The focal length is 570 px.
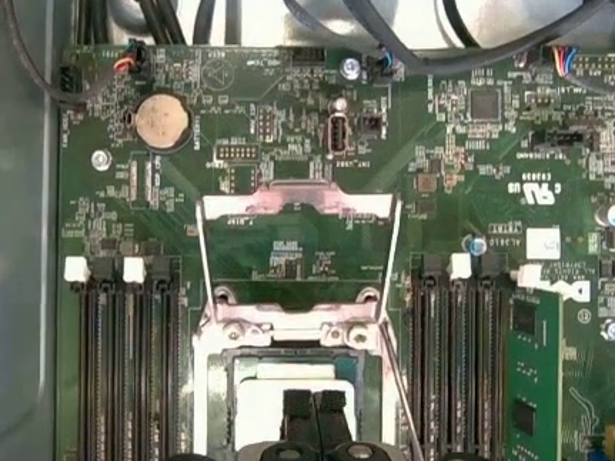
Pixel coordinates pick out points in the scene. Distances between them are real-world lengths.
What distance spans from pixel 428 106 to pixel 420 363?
0.097 metres

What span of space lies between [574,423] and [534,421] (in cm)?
3.6

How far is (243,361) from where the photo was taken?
20.9cm

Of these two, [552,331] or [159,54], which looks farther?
[159,54]

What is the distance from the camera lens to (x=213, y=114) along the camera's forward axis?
21.2 cm

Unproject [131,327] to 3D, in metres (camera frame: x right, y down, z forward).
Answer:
(-0.065, 0.036, 0.210)

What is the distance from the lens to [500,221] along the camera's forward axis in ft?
0.717

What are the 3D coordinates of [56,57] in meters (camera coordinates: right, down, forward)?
(-0.094, -0.065, 0.204)

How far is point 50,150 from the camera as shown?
0.672 ft

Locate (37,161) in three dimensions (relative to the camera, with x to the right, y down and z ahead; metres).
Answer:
(-0.097, -0.025, 0.197)

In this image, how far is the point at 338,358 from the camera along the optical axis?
21.1 cm

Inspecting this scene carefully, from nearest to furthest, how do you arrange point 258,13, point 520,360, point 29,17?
1. point 29,17
2. point 520,360
3. point 258,13

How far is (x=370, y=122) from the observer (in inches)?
8.30

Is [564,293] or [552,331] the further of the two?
[564,293]

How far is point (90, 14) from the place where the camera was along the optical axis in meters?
0.221

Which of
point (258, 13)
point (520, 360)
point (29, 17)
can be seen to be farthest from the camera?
point (258, 13)

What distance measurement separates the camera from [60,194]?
21.0 centimetres

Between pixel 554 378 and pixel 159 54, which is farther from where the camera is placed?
pixel 159 54

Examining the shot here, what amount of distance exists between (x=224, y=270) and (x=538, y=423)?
12.1cm

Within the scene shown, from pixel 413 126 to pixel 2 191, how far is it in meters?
0.145

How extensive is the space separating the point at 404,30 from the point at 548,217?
93 millimetres

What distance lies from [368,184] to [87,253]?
0.109 meters

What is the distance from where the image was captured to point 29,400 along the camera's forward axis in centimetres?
19.6
